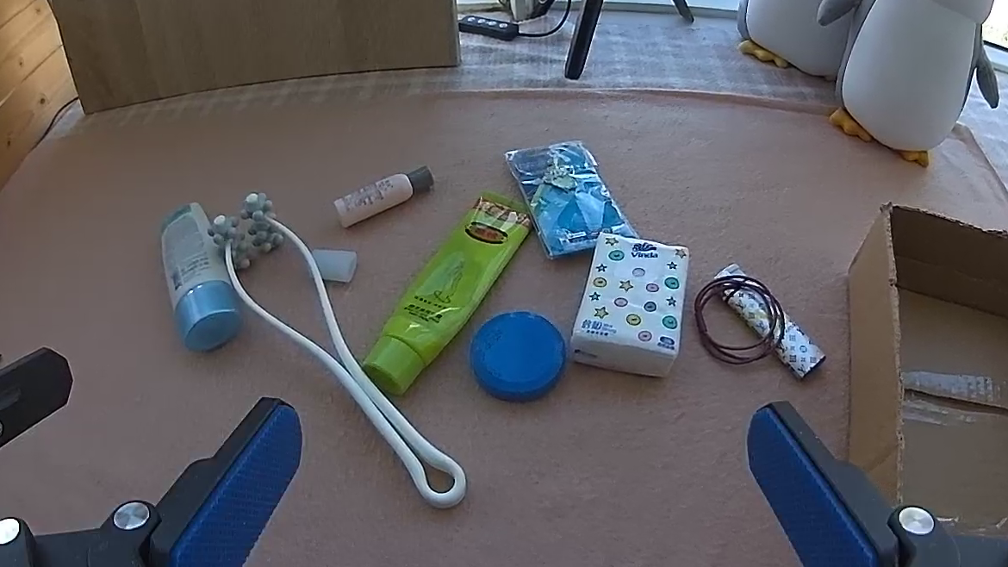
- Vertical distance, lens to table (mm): 255
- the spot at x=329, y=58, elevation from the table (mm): 18
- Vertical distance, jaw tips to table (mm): 134
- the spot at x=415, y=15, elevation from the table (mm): 54
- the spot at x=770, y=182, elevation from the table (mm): 0
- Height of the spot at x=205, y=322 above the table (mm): 25
